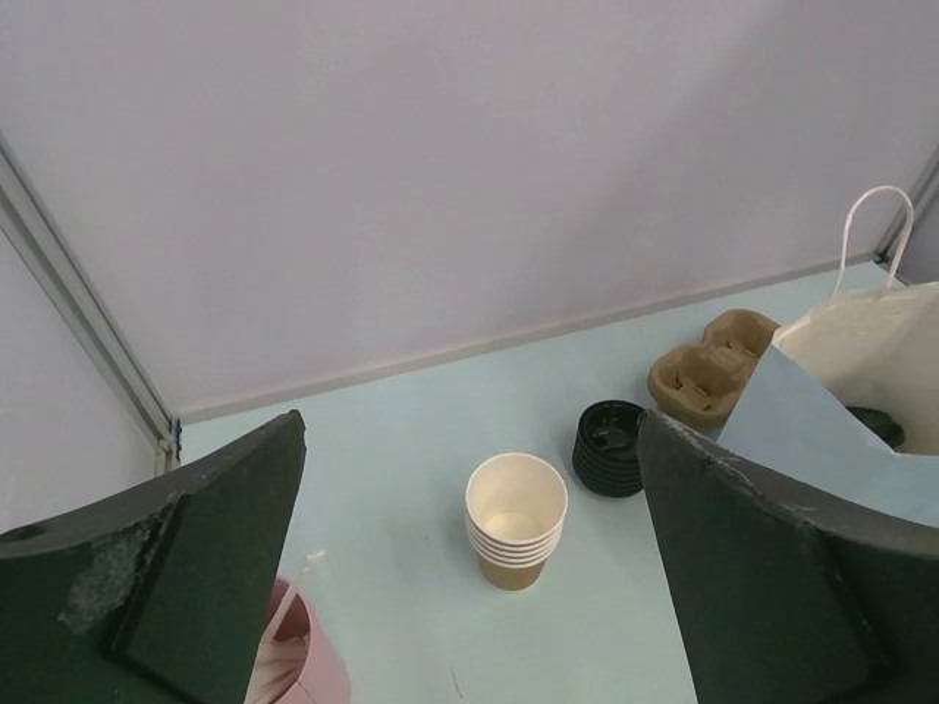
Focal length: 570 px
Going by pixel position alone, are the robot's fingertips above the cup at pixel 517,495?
Yes
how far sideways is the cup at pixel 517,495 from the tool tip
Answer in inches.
Right: 1.7 inches
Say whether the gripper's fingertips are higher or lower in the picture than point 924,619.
Higher
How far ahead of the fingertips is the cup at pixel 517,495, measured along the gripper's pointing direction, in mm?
170 millimetres
